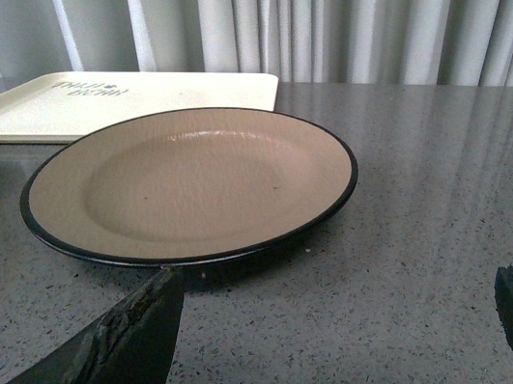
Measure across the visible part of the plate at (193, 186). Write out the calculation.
Physical span ≈ 21.1 cm
Edges: (23, 193), (356, 180)
Span in the image = sqrt((356 - 23)^2 + (193 - 180)^2) = 333 px
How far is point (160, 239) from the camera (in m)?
0.254
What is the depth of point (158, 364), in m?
0.088
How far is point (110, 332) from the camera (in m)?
0.074
